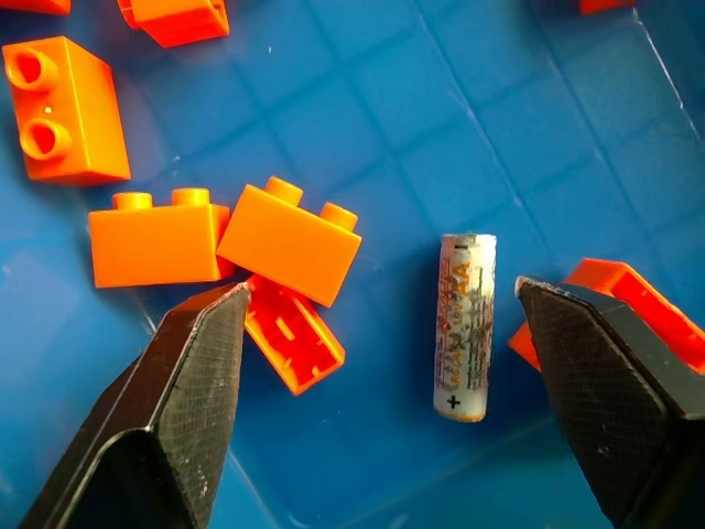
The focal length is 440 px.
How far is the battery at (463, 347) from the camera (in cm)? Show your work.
Real size ≈ 4.7 cm
Opposite edges: (460, 421), (468, 234)
Apparent size = √((468 - 460)² + (421 - 234)²) = 187 px
Depth = focal length · real size / apparent size = 440 · 4.7 / 187 = 11.1 cm
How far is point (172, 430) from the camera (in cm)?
6.1
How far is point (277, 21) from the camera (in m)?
0.114
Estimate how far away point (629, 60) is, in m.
0.114
